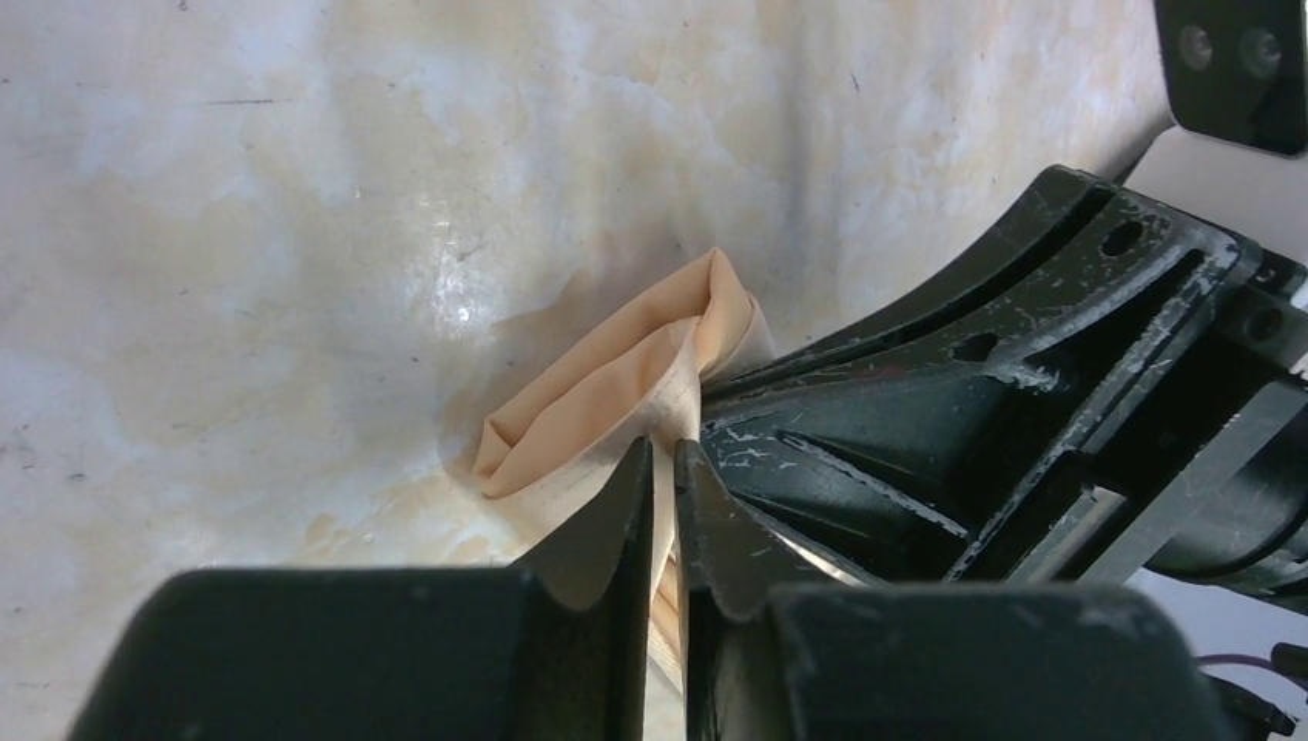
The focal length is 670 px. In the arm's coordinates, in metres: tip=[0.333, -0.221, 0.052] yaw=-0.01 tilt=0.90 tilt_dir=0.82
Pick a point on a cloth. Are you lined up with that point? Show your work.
Cloth: at (688, 335)
Where the gripper would land if lowered vertically: (665, 457)
Gap right in the picture ≈ 0.012 m
Gap up in the picture ≈ 0.025 m
Picture right, in the arm's axes = (cos(yaw), sin(yaw)) = (cos(-0.01), sin(-0.01)) = (1.000, -0.010)
Picture up, in the arm's axes = (-sin(yaw), cos(yaw)) = (0.010, 1.000)
Move = gap right · picture right + gap up · picture up = 0.012 · (1.000, -0.010) + 0.025 · (0.010, 1.000) = (0.012, 0.025) m
New position = tip + move = (0.333, -0.221) + (0.012, 0.025) = (0.345, -0.196) m
Distance to move = √(0.012² + 0.025²) = 0.028 m
Lined up (within 0.02 m)? 0.028 ≥ 0.02, so no
